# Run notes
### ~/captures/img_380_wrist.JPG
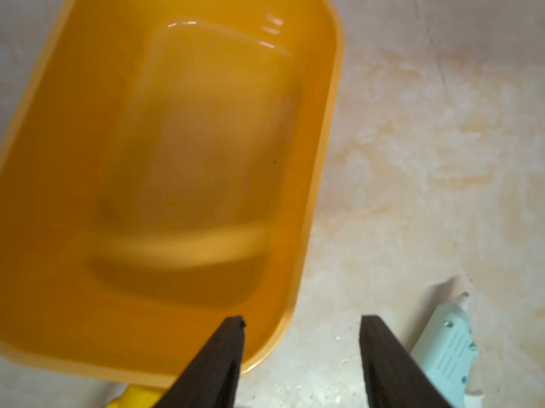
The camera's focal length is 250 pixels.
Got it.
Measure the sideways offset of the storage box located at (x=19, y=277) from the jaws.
15.6 cm to the left, more or less.

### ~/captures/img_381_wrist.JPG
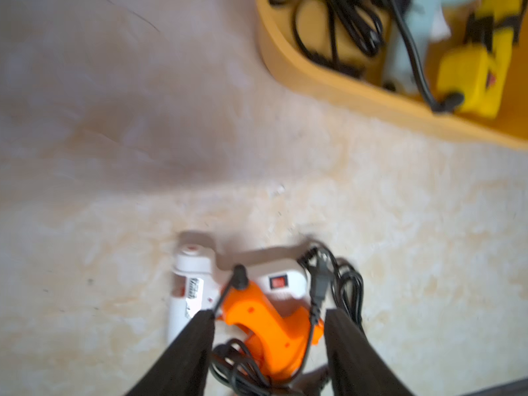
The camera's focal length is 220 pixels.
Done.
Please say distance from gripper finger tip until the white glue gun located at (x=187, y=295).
9.8 cm, roughly.

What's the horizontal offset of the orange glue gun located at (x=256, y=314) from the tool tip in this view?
About 0.8 cm to the left, I think.

